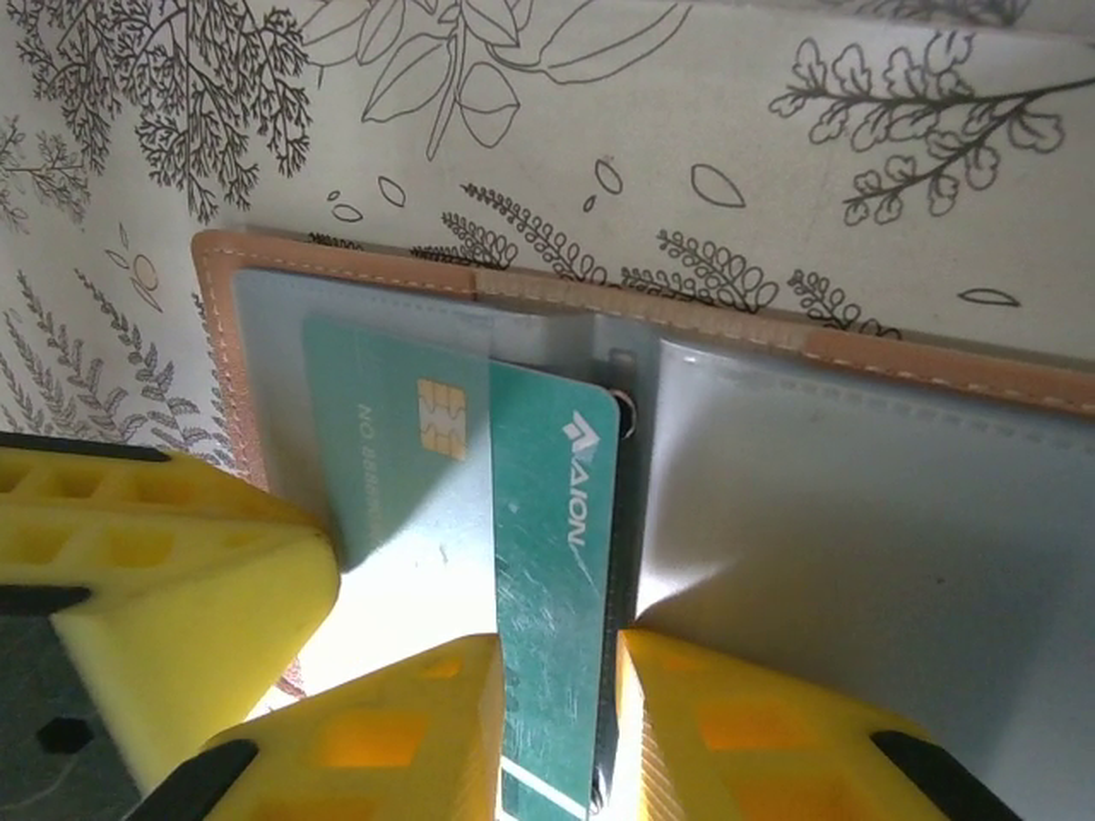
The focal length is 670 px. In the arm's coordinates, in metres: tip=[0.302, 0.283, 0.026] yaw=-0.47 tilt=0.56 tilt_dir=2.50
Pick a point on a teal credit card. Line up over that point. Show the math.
Teal credit card: pixel (548, 496)
Spot straight below the gripper: (572, 651)
Gap right in the image ~ -0.002 m
Gap up in the image ~ 0.025 m
Image right, in the arm's axes = (cos(yaw), sin(yaw)) = (cos(-0.47), sin(-0.47)) = (0.892, -0.453)
Image up, in the arm's axes = (-sin(yaw), cos(yaw)) = (0.453, 0.892)
Move = gap right * image right + gap up * image up = -0.002 * (0.892, -0.453) + 0.025 * (0.453, 0.892) = (0.010, 0.023) m
Goal = tip + move = (0.302, 0.283) + (0.010, 0.023) = (0.312, 0.306) m
Length of the move = sqrt(0.010**2 + 0.023**2) = 0.025 m
Already lined up (within 0.02 m)? 0.025 >= 0.02, so no
